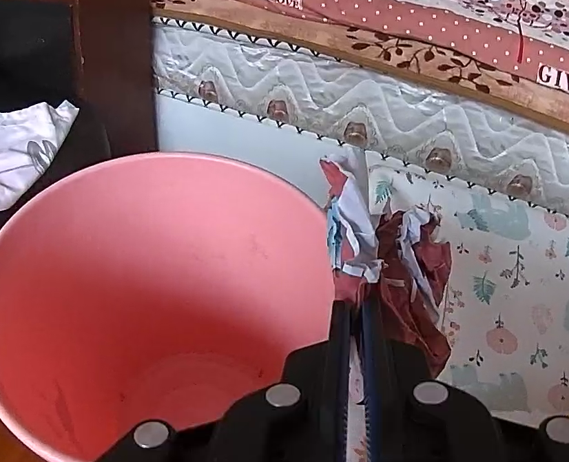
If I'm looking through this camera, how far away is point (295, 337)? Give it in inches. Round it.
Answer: Maybe 12 inches.
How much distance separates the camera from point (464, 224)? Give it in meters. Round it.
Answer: Depth: 0.32 meters.
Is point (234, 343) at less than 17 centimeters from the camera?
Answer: no
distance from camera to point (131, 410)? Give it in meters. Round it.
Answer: 0.34 meters from the camera.
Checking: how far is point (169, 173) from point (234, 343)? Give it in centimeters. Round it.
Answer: That's roughly 16 centimeters.
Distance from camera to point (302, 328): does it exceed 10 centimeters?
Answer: yes
